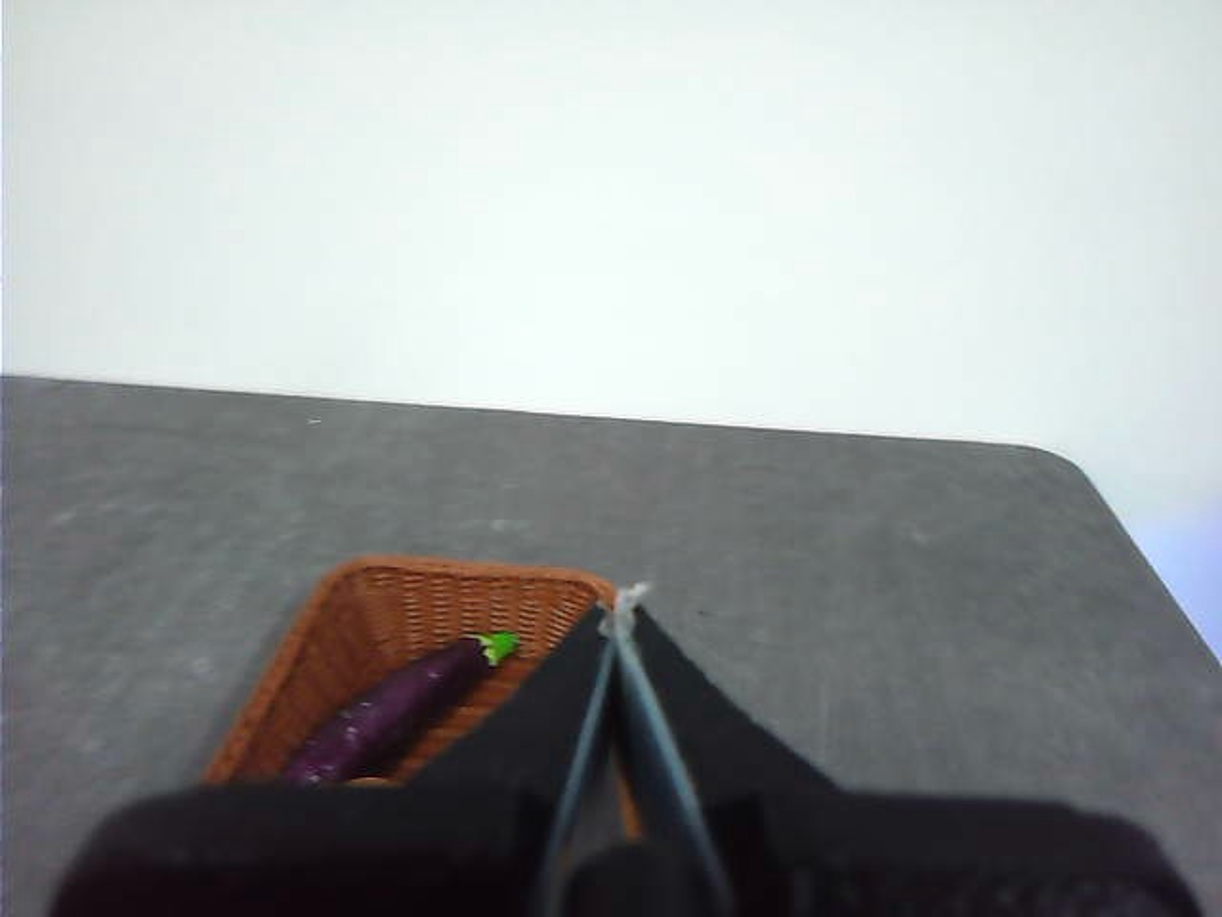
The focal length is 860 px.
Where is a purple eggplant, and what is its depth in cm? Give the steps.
Position in the image: (394, 709)
Endpoints: (380, 682), (419, 734)
Size in pixels = √((419 − 380)² + (734 − 682)²) = 65 px
True size ≈ 3.9 cm
Depth = focal length × true size / size in pixels = 860 × 3.9 / 65 = 51.6 cm
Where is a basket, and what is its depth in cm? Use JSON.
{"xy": [365, 619], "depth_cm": 56.0}
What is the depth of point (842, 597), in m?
0.658
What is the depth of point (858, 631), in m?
0.628
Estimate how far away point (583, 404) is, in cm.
85.8
